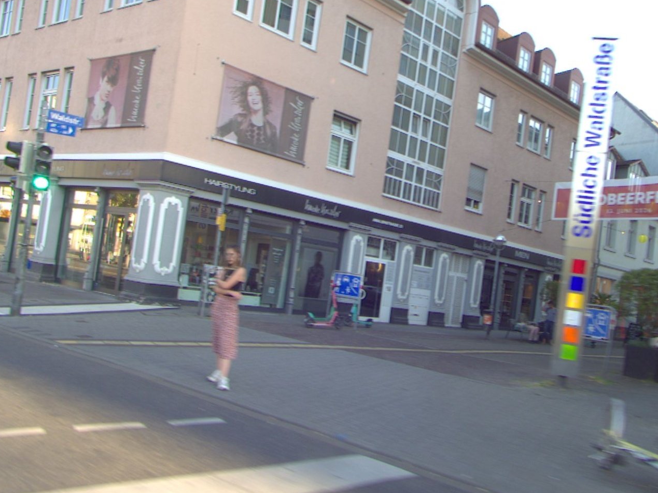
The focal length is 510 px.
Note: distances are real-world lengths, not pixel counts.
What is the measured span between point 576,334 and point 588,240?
1.65 m

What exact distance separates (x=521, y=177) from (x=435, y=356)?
14.6 m

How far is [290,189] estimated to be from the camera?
16157 mm

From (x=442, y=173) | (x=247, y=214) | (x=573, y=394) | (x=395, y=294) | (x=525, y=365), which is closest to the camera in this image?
(x=573, y=394)

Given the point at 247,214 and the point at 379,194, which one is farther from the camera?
the point at 379,194

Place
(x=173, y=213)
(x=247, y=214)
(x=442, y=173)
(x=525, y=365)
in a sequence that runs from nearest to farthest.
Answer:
(x=525, y=365) → (x=173, y=213) → (x=247, y=214) → (x=442, y=173)

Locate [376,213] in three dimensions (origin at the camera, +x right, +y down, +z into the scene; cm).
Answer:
(173, -115, 1819)

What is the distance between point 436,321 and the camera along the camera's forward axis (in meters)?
20.1

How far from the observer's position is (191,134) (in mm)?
14495

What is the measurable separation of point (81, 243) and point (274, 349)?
37.1 ft

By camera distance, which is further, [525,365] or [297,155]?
[297,155]

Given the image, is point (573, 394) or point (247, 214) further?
point (247, 214)

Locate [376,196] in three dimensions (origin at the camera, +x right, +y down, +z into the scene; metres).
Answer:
(1.70, -1.71, 18.22)

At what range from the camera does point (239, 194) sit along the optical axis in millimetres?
15196

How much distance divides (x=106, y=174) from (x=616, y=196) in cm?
1728

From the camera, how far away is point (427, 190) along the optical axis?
19869 mm

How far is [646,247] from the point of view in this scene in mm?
30768

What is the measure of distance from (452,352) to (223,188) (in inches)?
305

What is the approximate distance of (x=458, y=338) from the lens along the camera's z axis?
55.6ft

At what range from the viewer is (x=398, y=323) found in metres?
18.8

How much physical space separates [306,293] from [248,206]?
349 centimetres

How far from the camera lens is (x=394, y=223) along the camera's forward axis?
18621 mm

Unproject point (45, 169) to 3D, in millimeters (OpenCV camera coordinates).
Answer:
(-5129, -1337, 9746)
